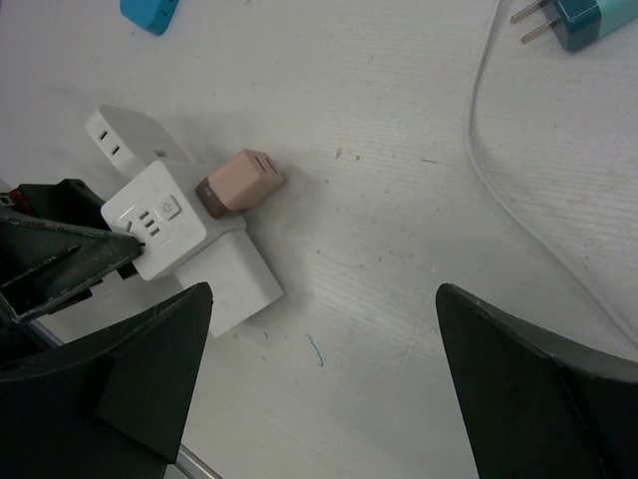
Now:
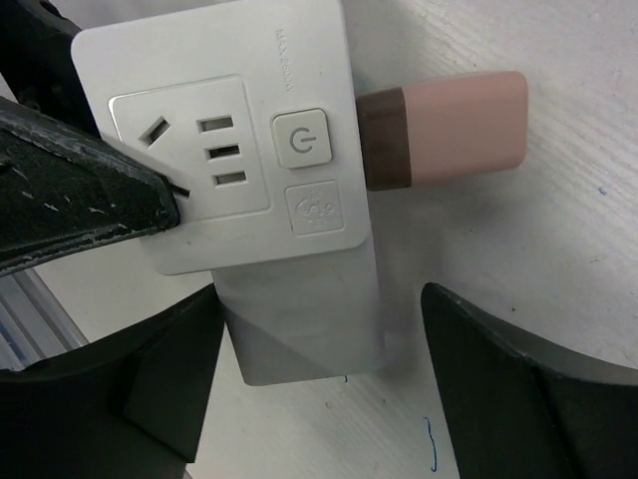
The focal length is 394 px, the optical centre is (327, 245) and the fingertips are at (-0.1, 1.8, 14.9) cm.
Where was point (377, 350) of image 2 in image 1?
[264, 292]
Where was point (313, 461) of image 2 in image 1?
[267, 402]
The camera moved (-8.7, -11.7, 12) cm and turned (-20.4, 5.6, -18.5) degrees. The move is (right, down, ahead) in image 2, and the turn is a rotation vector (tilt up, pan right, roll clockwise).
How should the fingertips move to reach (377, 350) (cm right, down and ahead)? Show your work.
Same point in image 1: (264, 292)
Lens distortion: small
Without the rotation = (264, 292) rotated by (20.4, -5.6, 18.5) degrees = (232, 121)
Shift in y = 121 - 350 = -229 px
Pixels from centre = 121 - 245 = -124 px
Depth = (focal length * move down - pixels from centre * move ahead) / shift = (394 * (-11.7) - (-124) * 12) / (-229) = (-4609.8 - (-1488)) / (-229) = -3121.8 / (-229) = 13.6 cm
Right of the camera = (x - centre x) * depth / focal length = (377 - 327) * 13.6 / 394 = 1.7 cm
Down from the camera = (y - centre y) * depth / focal length = (350 - 245) * 13.6 / 394 = 3.6 cm
Offset = (right, down, depth) - fingertips = (1.7, 3.6, 13.6) - (-0.1, 1.8, 14.9) = (1.8, 1.8, -1.3) cm
Is that point where the fingertips would close? yes
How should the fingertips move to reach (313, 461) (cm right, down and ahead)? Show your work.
Same point in image 1: (267, 402)
Lens distortion: small
Without the rotation = (267, 402) rotated by (20.4, -5.6, 18.5) degrees = (209, 227)
Shift in y = 227 - 461 = -234 px
Pixels from centre = 227 - 245 = -18 px
Depth = (focal length * move down - pixels from centre * move ahead) / shift = (394 * (-11.7) - (-18) * 12) / (-234) = (-4609.8 - (-216)) / (-234) = -4393.8 / (-234) = 18.8 cm
Right of the camera = (x - centre x) * depth / focal length = (313 - 327) * 18.8 / 394 = -0.7 cm
Down from the camera = (y - centre y) * depth / focal length = (461 - 245) * 18.8 / 394 = 10.3 cm
Offset = (right, down, depth) - fingertips = (-0.7, 10.3, 18.8) - (-0.1, 1.8, 14.9) = (-0.6, 8.5, 3.9) cm
Is that point where the fingertips would close? no
